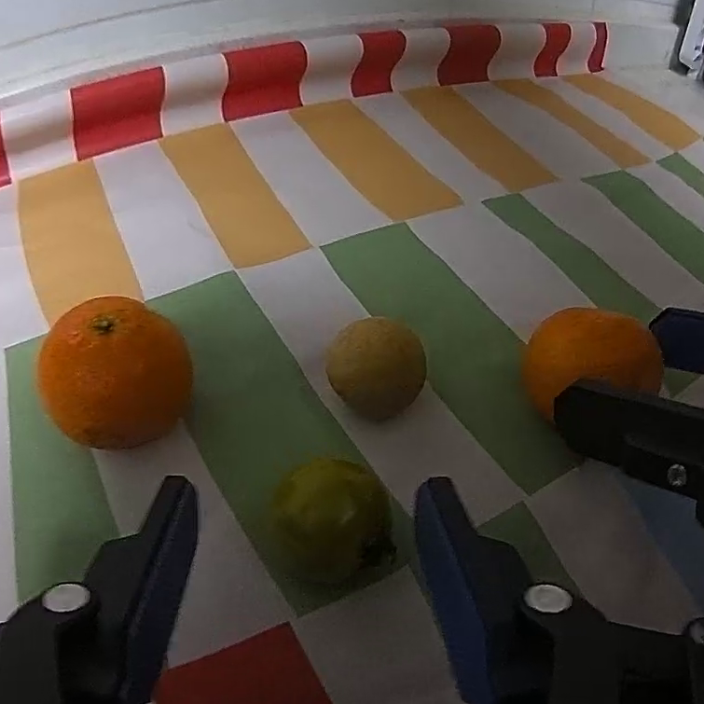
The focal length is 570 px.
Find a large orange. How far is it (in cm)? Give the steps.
Pixel: (113, 361)
Opposite edges: (114, 296), (114, 448)
Apparent size = 448 - 296 = 152 px
Physical size: about 3.9 cm
Depth = focal length * physical size / apparent size = 570 * 3.9 / 152 = 14.6 cm
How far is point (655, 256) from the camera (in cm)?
21.7
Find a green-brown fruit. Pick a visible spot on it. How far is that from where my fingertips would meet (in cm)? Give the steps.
Where the fingertips would meet: at (305, 494), depth: about 13.1 cm
Green-brown fruit: at (377, 356), depth: about 15.0 cm
Ahead = object depth - fingertip depth = 15.0 - 13.1 = 1.9 cm
Right of the fingertips: about 1.9 cm
Down from the fingertips: about -3.2 cm
Total distance = sqrt(ahead^2 + right^2 + down^2) = sqrt(1.9^2 + 1.9^2 + (-3.2)^2) = 4.2 cm
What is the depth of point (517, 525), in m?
0.14
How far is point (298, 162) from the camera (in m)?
0.25
